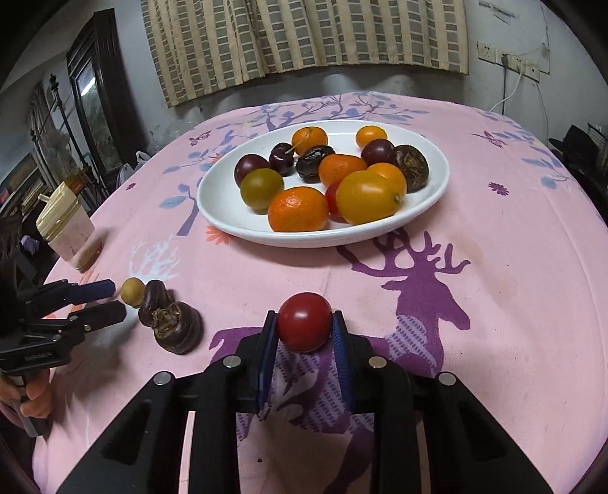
The camera sees the surface at (273, 291) at a depth of 0.156 metres.
From the surface at (265, 142) to the surface at (344, 330) it is 0.284 metres.
The depth of the surface at (194, 201) is 0.265 metres.
